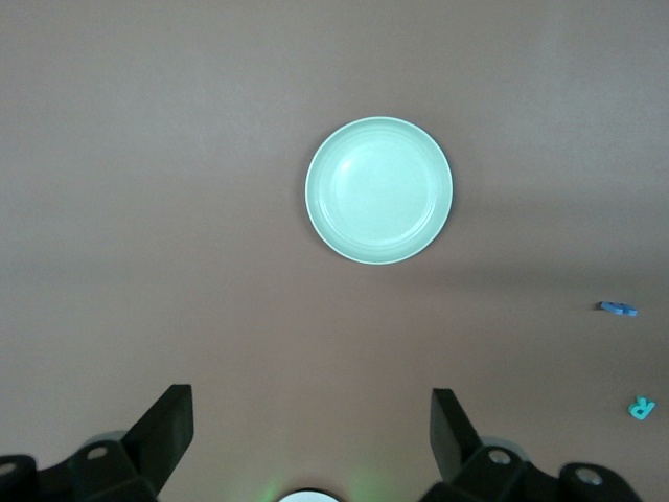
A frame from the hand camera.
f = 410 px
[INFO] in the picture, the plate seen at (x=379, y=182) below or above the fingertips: above
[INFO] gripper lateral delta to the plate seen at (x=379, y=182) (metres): 0.069 right
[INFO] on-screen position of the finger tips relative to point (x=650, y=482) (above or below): above
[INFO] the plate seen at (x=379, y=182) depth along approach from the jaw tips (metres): 0.418
